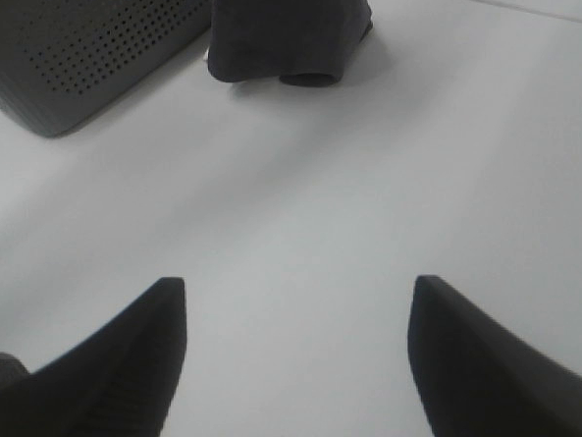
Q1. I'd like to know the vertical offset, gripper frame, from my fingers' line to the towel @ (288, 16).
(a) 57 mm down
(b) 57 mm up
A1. (b) 57 mm up

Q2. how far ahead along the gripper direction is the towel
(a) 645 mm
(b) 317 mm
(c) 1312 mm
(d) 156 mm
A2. (b) 317 mm

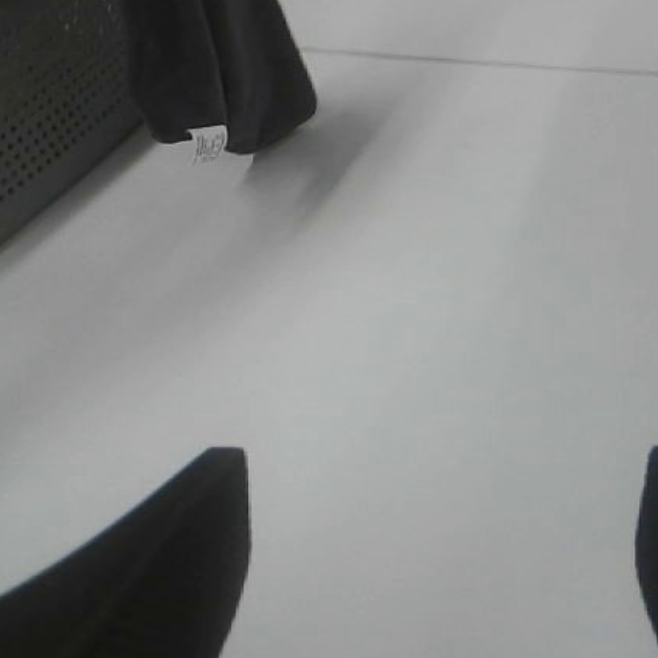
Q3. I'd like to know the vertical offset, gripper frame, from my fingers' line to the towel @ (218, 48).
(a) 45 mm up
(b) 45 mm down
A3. (a) 45 mm up

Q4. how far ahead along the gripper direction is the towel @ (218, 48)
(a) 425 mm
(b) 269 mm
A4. (a) 425 mm

